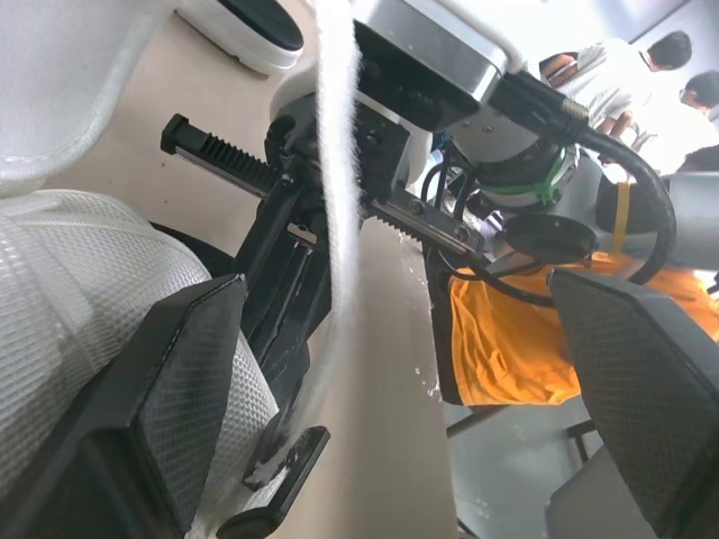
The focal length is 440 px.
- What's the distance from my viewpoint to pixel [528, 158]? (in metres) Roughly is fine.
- 0.23 metres.
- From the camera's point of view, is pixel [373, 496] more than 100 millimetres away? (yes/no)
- Yes.
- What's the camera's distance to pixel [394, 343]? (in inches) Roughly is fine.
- 10 inches.
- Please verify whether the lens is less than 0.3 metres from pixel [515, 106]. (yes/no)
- Yes.
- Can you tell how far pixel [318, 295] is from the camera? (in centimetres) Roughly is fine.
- 14 centimetres.
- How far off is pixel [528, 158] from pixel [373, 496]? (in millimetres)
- 181 millimetres.
